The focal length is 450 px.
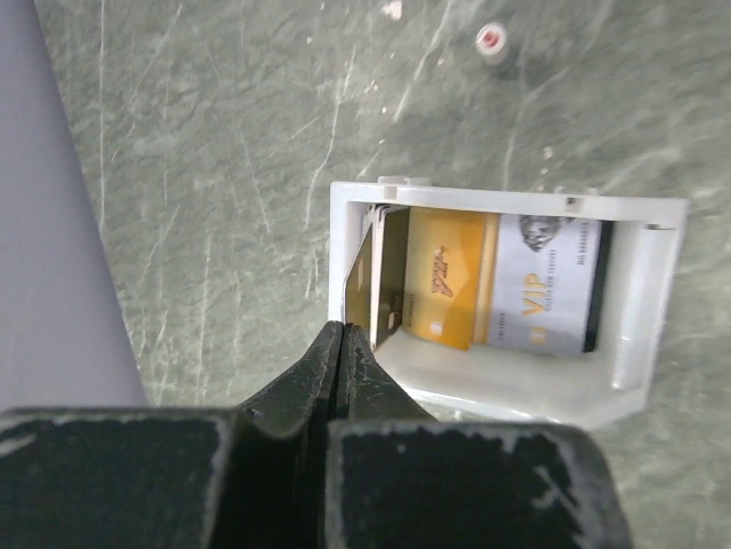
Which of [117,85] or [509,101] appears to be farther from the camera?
[117,85]

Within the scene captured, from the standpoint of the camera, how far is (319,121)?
0.326 metres

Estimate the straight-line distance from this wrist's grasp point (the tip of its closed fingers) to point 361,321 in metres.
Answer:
0.121

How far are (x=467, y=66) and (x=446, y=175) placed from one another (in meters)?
0.068

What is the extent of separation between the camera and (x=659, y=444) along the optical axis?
28.7cm

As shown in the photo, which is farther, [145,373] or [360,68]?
[145,373]

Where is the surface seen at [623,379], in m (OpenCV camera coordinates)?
(0.142, 0.056, 0.244)

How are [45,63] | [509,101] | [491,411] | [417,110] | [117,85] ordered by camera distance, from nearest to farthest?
[491,411], [509,101], [417,110], [117,85], [45,63]

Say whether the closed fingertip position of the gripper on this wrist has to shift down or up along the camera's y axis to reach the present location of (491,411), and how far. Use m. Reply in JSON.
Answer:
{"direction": "down", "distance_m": 0.053}

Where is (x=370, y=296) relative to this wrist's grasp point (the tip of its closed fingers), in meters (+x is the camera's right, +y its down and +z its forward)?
(0.003, -0.007, 0.127)

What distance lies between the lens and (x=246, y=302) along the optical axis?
0.386 metres

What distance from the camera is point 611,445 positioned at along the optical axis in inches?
11.73

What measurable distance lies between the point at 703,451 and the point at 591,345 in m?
0.100

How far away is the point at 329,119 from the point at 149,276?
235mm

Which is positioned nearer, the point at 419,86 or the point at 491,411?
the point at 491,411

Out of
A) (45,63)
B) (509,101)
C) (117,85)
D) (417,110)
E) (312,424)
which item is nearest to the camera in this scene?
(312,424)

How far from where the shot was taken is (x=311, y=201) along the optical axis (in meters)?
0.342

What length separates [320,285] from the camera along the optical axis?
35.5cm

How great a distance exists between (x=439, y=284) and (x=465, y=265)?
2.4 centimetres

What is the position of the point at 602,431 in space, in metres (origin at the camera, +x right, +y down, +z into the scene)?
(0.160, 0.104, 0.298)

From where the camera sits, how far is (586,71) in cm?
25.9

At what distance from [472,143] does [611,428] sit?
210 millimetres

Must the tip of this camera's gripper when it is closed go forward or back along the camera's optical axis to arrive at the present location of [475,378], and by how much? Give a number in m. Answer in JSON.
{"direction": "forward", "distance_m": 0.117}

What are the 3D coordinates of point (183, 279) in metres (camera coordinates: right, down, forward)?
(-0.165, 0.002, 0.407)

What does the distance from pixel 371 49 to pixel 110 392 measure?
399mm

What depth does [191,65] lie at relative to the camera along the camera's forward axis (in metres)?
0.356

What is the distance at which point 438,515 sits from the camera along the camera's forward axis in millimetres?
30
